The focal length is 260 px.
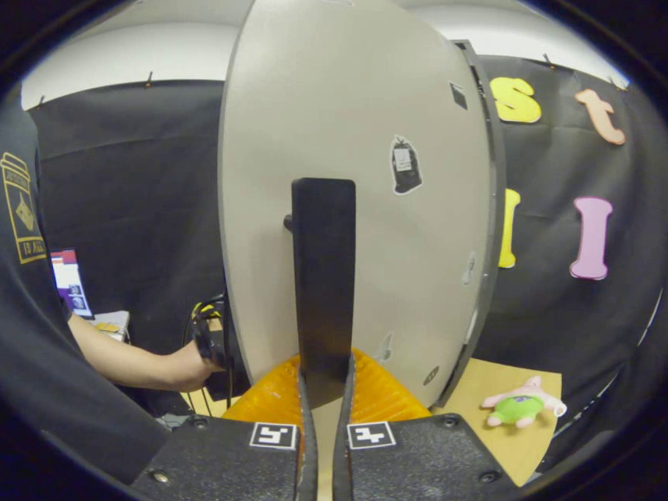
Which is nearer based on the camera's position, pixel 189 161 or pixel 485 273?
pixel 485 273

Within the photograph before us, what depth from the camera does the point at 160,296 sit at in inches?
45.39

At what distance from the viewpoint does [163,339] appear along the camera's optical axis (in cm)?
112.7

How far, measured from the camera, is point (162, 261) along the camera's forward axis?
114.5cm

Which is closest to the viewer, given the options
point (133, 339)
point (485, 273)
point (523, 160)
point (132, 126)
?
point (485, 273)

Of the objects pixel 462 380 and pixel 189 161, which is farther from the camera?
pixel 189 161

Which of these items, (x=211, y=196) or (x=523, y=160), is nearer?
(x=523, y=160)

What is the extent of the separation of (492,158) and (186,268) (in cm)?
131.9

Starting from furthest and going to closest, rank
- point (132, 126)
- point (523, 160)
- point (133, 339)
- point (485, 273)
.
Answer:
point (133, 339), point (132, 126), point (523, 160), point (485, 273)

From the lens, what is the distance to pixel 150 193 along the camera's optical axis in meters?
1.036

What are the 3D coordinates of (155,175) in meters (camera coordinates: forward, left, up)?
(1.040, 0.937, 0.466)

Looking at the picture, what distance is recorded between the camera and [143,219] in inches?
40.65

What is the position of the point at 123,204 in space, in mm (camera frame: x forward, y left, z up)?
(916, 1043, 278)

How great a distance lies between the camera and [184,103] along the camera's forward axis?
966 mm

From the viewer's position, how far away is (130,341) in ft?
3.200

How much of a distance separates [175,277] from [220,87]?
3.991 ft

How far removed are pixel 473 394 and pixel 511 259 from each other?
469 mm

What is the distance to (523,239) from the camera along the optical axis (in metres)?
0.605

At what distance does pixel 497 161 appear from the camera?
0.283 metres

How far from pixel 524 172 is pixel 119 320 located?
181.7cm

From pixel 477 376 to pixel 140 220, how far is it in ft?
5.342

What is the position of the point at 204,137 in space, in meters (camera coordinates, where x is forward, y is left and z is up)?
(1.042, 0.650, 0.659)

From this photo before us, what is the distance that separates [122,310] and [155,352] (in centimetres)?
35.7
